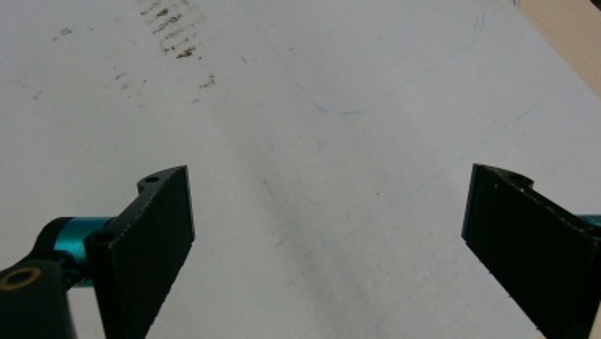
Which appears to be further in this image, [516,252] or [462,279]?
[462,279]

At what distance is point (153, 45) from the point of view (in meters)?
0.275

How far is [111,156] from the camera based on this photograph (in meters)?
0.249

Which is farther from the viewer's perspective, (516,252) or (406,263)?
(406,263)

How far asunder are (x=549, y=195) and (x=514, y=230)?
0.223 meters

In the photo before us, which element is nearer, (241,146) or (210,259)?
(210,259)

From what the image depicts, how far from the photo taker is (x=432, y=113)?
271mm

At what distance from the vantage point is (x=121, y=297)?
6.4cm

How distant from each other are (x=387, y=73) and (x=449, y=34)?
0.223ft

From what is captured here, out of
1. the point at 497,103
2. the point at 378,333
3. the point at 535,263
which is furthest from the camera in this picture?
the point at 497,103

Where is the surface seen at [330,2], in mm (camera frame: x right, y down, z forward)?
(26, -144, 294)

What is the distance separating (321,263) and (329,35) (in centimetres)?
18.3

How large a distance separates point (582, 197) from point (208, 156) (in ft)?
0.917

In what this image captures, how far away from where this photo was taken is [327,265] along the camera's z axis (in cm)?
23.8

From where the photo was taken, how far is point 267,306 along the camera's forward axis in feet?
0.751

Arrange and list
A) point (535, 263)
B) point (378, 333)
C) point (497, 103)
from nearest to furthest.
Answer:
point (535, 263), point (378, 333), point (497, 103)

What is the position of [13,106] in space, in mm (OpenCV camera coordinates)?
(-221, -48, 256)

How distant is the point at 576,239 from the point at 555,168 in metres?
0.245

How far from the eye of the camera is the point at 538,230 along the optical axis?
2.92 inches

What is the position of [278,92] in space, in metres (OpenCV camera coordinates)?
(-0.018, -0.060, 0.269)

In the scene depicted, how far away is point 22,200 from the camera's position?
23.8 cm

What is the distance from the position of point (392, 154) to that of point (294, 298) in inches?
4.95

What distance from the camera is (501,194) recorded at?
8.5 cm
